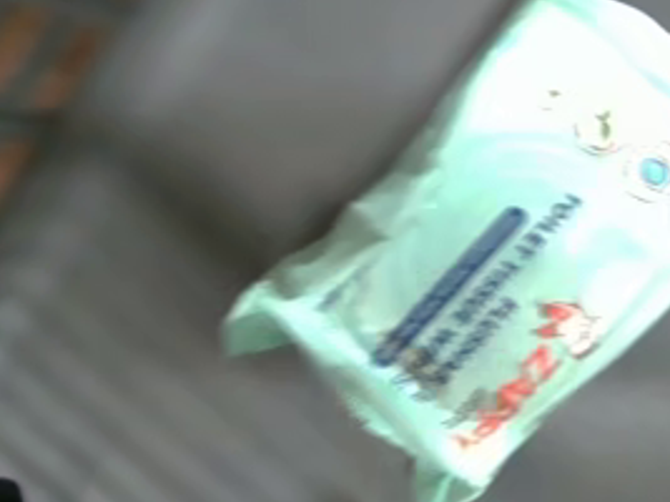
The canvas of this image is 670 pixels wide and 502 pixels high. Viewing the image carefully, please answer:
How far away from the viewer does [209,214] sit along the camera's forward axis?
0.759 feet

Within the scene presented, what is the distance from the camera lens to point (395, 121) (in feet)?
0.703

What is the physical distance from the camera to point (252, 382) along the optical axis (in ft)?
0.769

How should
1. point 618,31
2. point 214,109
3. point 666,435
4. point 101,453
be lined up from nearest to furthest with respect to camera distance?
point 618,31 → point 666,435 → point 214,109 → point 101,453

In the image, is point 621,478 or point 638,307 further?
point 621,478

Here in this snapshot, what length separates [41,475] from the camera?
0.255 m

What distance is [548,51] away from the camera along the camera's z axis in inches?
7.00

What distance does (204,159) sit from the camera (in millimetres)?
230

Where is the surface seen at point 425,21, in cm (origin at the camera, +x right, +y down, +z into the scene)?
(2.4, -5.9, 20.9)

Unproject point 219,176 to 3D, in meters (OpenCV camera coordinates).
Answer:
(-0.031, -0.020, 0.229)

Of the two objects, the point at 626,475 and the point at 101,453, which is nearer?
the point at 626,475

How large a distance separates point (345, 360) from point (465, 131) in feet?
0.196

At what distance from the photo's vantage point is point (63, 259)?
0.244 m

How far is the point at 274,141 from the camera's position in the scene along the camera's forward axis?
0.224 meters

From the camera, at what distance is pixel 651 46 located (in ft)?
0.563

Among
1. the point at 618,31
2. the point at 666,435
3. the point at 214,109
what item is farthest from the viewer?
the point at 214,109

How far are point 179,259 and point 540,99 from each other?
0.112 metres

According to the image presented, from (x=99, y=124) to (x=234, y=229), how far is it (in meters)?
0.047

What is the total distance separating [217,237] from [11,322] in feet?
0.227

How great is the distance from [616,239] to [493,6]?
0.070 metres

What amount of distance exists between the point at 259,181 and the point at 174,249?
0.032 metres

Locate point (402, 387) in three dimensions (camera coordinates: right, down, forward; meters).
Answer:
(0.016, 0.031, 0.187)

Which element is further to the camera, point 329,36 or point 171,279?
point 171,279
